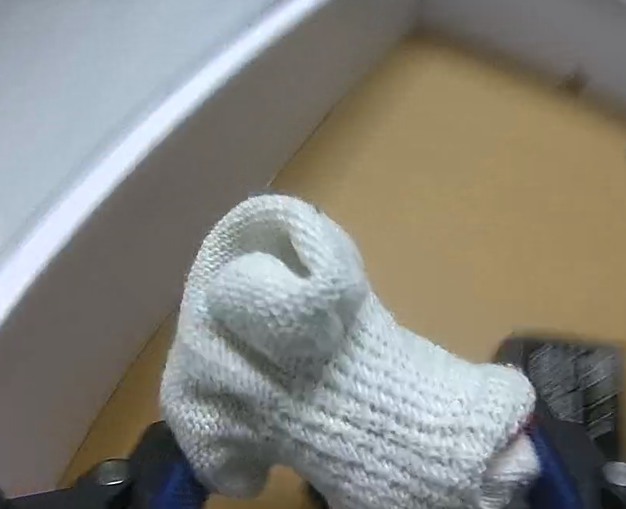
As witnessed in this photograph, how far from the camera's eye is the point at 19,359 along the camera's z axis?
0.447ft

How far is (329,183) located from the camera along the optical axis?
0.855 ft

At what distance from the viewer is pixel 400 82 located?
312 mm

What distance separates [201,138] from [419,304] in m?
0.121

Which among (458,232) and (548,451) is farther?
(458,232)

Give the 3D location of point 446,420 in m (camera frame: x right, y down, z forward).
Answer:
(0.023, 0.029, 0.078)

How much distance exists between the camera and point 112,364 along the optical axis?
0.188 m

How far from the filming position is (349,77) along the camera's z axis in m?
0.290

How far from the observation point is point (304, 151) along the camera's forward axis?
0.276m

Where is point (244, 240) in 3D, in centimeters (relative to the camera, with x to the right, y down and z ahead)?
(-1.3, -0.3, 9.0)

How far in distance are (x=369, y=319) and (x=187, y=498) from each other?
51mm

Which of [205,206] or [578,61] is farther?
[578,61]

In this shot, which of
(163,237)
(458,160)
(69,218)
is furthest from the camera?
(458,160)

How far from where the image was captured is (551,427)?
0.087 meters

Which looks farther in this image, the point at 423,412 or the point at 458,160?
the point at 458,160

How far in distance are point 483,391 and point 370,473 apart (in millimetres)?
26

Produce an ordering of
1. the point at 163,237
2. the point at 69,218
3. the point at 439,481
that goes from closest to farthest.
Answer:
1. the point at 439,481
2. the point at 69,218
3. the point at 163,237

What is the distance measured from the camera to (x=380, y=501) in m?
0.077

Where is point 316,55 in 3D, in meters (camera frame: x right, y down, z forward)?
(0.000, -0.105, 0.241)

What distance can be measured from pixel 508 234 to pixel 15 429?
244 millimetres

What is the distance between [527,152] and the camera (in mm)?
277

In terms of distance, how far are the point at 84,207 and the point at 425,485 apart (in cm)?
13.1

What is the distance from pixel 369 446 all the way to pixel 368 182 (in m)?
0.198
